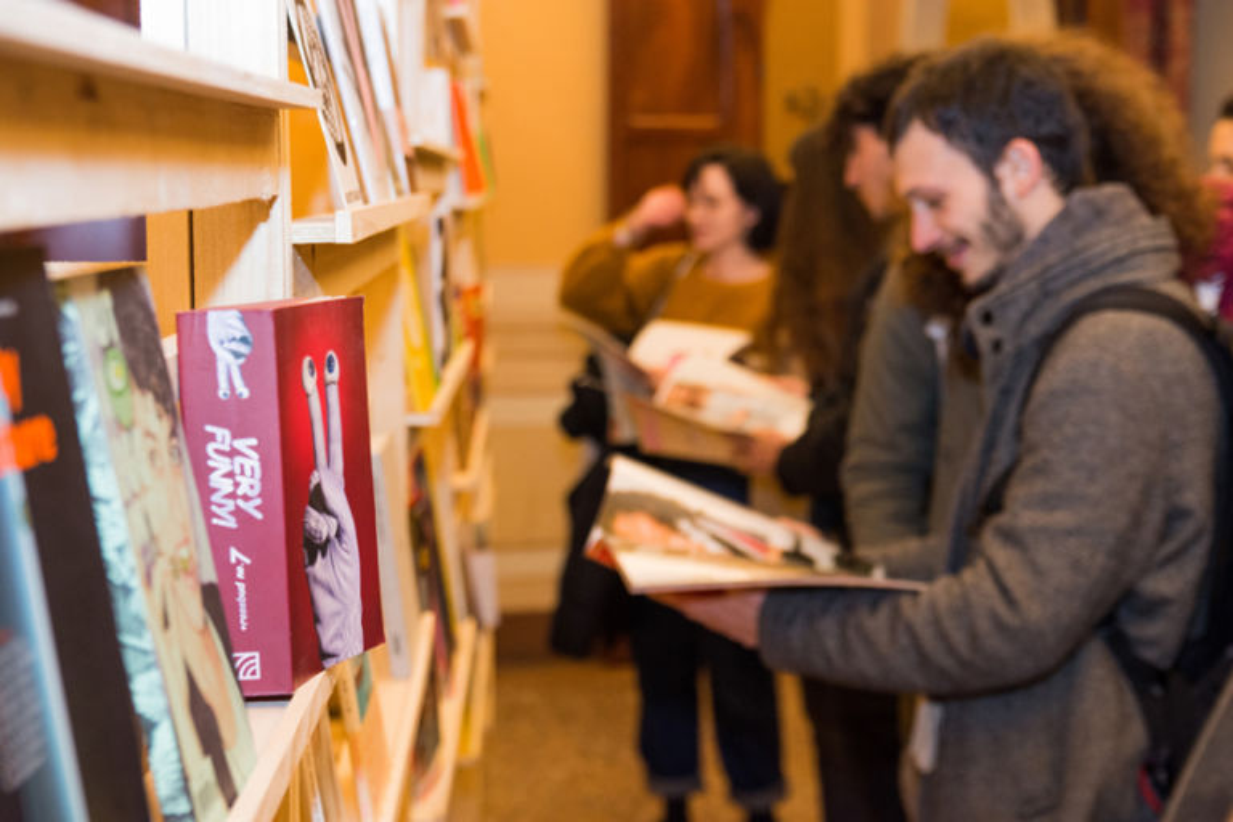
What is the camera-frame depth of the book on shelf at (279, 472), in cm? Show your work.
Edges: (267, 304), (292, 693)
True size parallel to the image plane ≈ 25.4 cm
Apparent size = √((292 − 267)² + (693 − 304)²) = 390 px
Focal length ≈ 1210 px
Depth = focal length × true size / apparent size = 1210 × 25.4 / 390 = 78.8 cm
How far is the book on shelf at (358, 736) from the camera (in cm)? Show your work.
Edges: (345, 661), (376, 821)
True size parallel to the image plane ≈ 16.1 cm
Apparent size = √((376 − 345)² + (821 − 661)²) = 163 px
Depth = focal length × true size / apparent size = 1210 × 16.1 / 163 = 119.5 cm
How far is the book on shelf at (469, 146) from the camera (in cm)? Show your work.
Edges: (460, 80), (477, 199)
True size parallel to the image plane ≈ 26.2 cm
Apparent size = √((477 − 460)² + (199 − 80)²) = 120 px
Depth = focal length × true size / apparent size = 1210 × 26.2 / 120 = 264.2 cm
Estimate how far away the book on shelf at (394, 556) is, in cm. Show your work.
Edges: (383, 433), (406, 678)
True size parallel to the image plane ≈ 30.4 cm
Apparent size = √((406 − 383)² + (678 − 433)²) = 246 px
Depth = focal length × true size / apparent size = 1210 × 30.4 / 246 = 149.5 cm
